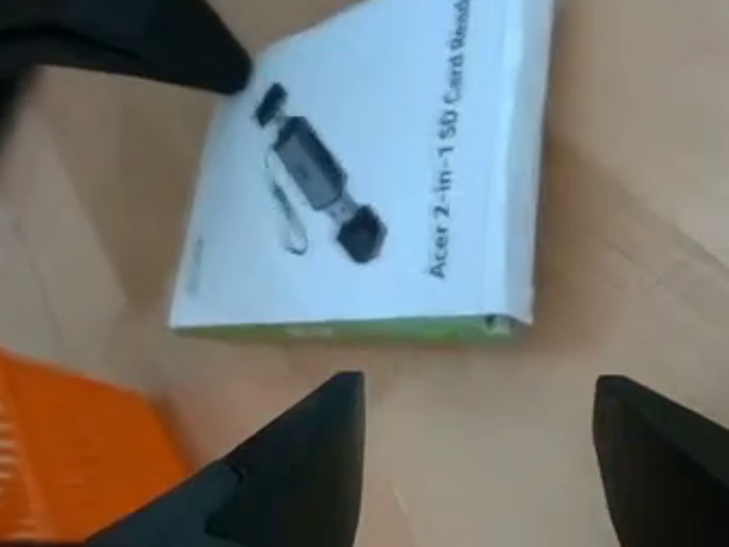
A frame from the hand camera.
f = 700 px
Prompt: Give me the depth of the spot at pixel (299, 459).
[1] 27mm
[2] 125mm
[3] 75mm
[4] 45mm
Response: 3

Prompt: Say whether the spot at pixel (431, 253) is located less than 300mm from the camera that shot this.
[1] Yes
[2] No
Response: 1

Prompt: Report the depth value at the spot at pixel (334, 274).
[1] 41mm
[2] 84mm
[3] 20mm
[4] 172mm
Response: 4

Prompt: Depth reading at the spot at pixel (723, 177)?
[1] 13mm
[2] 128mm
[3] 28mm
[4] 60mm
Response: 2

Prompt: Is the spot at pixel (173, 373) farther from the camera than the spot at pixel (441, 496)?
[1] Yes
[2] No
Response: 1

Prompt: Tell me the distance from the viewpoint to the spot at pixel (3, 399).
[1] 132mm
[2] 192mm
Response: 2

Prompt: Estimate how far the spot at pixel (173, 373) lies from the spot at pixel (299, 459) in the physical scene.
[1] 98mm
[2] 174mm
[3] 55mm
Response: 2

